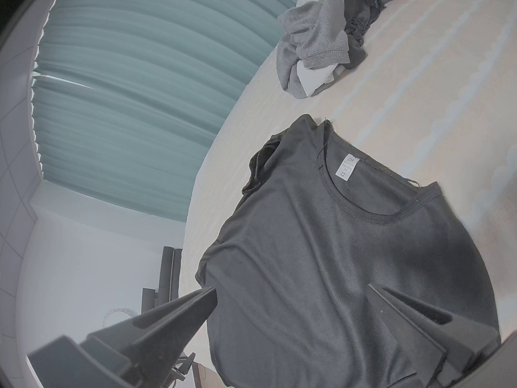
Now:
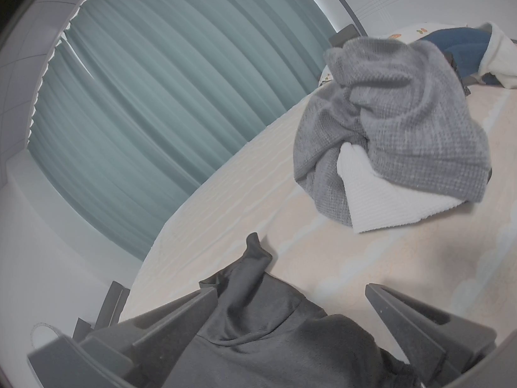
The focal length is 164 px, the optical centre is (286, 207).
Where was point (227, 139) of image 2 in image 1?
[228, 89]
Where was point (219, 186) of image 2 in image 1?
[235, 123]
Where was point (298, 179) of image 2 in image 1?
[284, 89]
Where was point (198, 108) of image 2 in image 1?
[194, 70]
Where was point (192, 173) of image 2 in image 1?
[205, 128]
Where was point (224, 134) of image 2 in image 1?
[224, 85]
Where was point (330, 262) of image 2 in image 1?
[300, 113]
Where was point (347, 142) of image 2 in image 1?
[299, 60]
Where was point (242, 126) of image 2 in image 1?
[238, 73]
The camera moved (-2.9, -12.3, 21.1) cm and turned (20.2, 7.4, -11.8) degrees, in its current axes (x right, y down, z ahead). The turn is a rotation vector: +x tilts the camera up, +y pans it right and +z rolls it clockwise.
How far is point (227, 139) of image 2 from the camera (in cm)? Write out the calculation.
In image 1: (228, 89)
Lens distortion: too large to triangulate
Estimated depth ≈ 121.0 cm
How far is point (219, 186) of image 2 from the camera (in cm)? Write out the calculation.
In image 1: (235, 123)
Lens distortion: too large to triangulate
Estimated depth ≈ 65.7 cm
